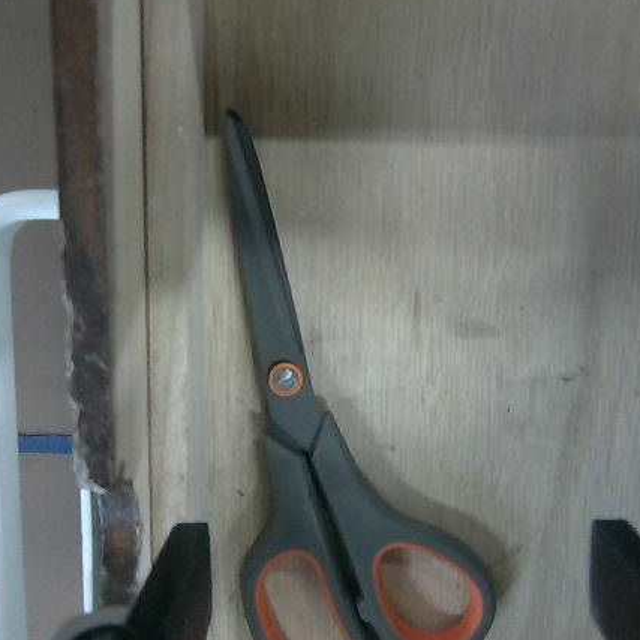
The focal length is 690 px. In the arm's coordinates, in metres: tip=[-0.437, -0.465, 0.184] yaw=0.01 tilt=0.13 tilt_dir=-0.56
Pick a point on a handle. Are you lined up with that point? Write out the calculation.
Handle: at (373, 531)
Spot straight below the gripper: (358, 438)
Error right in the image ~ 0.004 m
Error up in the image ~ -0.028 m
Image right, in the arm's axes = (cos(yaw), sin(yaw)) = (cos(0.01), sin(0.01)) = (1.000, 0.010)
Image up, in the arm's axes = (-sin(yaw), cos(yaw)) = (-0.010, 1.000)
Move = error right * image right + error up * image up = 0.004 * (1.000, 0.010) + (-0.028) * (-0.010, 1.000) = (0.004, -0.028) m
Goal = tip + move = (-0.437, -0.465) + (0.004, -0.028) = (-0.433, -0.493) m
Length of the move = sqrt(0.004**2 + (-0.028)**2) = 0.028 m
Lined up (within 0.02 m)? 0.028 >= 0.02, so no
